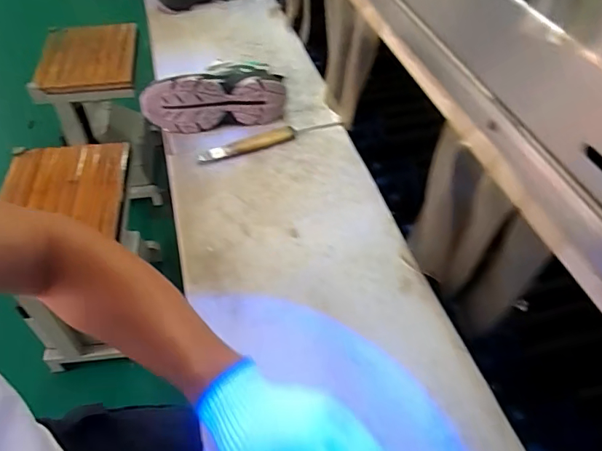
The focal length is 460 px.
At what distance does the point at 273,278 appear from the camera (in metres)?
0.60

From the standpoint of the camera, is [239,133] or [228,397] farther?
[239,133]

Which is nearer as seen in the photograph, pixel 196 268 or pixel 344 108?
pixel 196 268

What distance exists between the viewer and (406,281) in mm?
600

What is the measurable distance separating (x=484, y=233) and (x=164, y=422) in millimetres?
471

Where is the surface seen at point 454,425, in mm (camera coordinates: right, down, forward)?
(151, 198, 468)

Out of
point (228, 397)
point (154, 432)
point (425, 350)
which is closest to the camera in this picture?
point (228, 397)

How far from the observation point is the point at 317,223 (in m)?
0.66

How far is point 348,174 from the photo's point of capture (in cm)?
72.4

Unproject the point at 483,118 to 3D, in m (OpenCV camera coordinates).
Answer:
(0.167, -0.098, 0.436)

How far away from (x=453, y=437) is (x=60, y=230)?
16.76 inches

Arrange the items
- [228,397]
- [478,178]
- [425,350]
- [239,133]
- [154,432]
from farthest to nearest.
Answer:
[239,133] > [154,432] > [425,350] > [478,178] > [228,397]

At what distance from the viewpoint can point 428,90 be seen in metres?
0.51

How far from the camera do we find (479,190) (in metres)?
0.47

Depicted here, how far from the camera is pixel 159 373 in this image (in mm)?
432

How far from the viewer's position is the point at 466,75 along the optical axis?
1.505ft

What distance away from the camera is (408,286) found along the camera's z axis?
0.59m

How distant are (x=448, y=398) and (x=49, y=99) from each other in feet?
4.09

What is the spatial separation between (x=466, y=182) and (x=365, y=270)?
17.8 centimetres

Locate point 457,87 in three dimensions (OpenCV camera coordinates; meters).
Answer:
(0.155, -0.137, 0.471)

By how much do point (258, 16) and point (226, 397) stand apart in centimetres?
95.0

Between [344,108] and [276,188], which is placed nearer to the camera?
[276,188]

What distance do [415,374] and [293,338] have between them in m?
0.14
